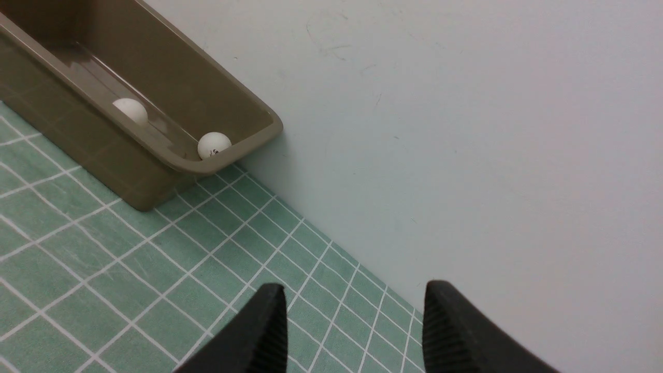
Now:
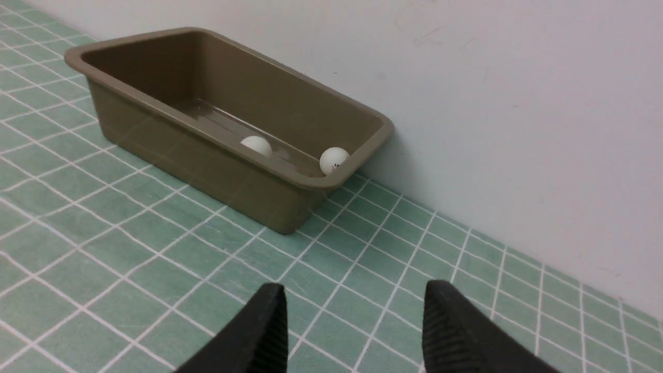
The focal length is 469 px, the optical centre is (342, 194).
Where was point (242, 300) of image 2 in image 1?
[75, 273]
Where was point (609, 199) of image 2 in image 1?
[453, 240]
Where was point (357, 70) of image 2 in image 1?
[258, 62]
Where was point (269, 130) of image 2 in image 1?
[150, 97]
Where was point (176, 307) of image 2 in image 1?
out of view
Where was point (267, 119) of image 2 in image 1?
[151, 84]
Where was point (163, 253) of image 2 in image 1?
out of view
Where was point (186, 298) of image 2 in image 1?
[7, 259]
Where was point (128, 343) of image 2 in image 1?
out of view
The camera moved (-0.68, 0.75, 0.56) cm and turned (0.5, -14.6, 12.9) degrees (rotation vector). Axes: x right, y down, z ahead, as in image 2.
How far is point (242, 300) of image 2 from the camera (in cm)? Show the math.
Match in image 1: (75, 273)
Lens distortion: small
With the camera's turn undone = (75, 273) rotated by (-0.5, 14.6, -12.9) degrees = (236, 309)
Parallax in y = 309 - 300 = 9 px, too small to triangulate
Depth ≈ 38.2 cm
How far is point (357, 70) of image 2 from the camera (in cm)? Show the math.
Match in image 1: (258, 62)
Lens distortion: small
With the camera's turn undone = (258, 62) rotated by (-0.5, 14.6, -12.9) degrees = (351, 77)
Parallax in y = 77 - 70 = 7 px, too small to triangulate
Depth ≈ 57.4 cm
